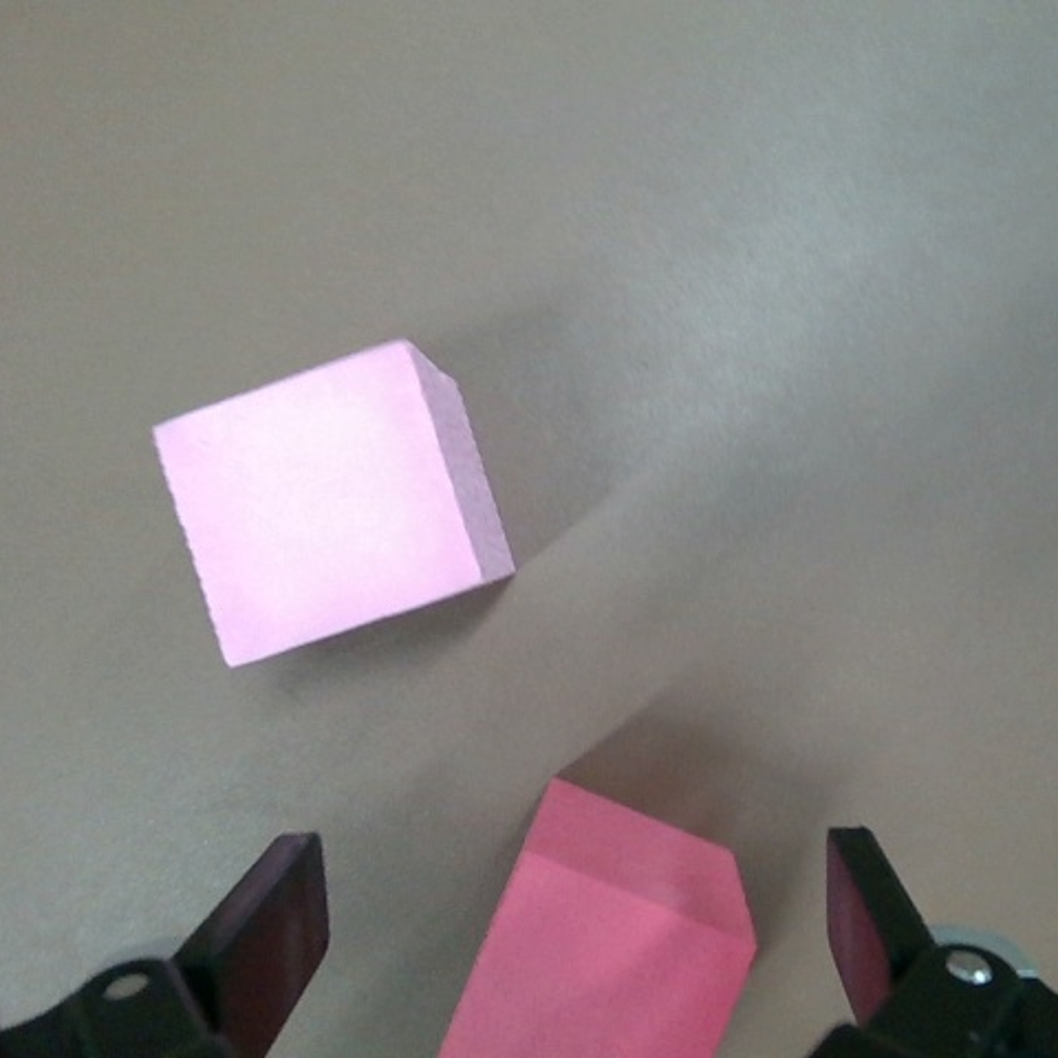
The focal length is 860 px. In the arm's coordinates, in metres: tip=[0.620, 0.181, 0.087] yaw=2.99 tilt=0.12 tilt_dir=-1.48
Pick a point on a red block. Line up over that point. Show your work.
Red block: at (607, 937)
Where the gripper would land: (605, 732)
Error right in the image ≈ 0.003 m
Error up in the image ≈ -0.035 m
Image right, in the arm's axes = (cos(yaw), sin(yaw)) = (cos(2.99), sin(2.99)) = (-0.989, 0.151)
Image up, in the arm's axes = (-sin(yaw), cos(yaw)) = (-0.151, -0.989)
Move = error right * image right + error up * image up = 0.003 * (-0.989, 0.151) + (-0.035) * (-0.151, -0.989) = (0.002, 0.035) m
New position = tip + move = (0.620, 0.181) + (0.002, 0.035) = (0.622, 0.216) m
Distance to move = sqrt(0.002^2 + 0.035^2) = 0.035 m
Lined up already (within 0.02 m)? 0.035 >= 0.02, so no
